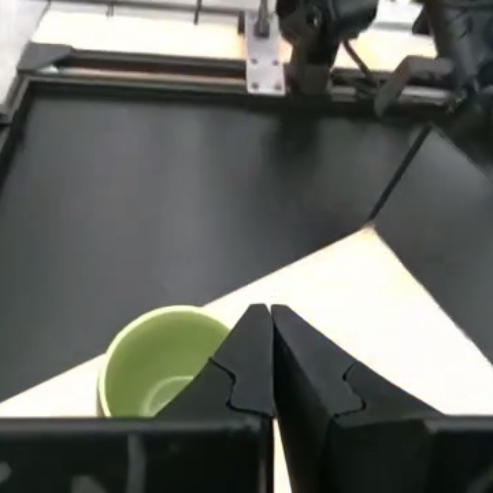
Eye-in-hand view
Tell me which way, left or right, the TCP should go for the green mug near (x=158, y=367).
left
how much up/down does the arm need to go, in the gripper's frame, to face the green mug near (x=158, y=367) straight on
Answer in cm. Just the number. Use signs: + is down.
+11.9
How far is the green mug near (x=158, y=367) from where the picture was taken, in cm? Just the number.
29.7
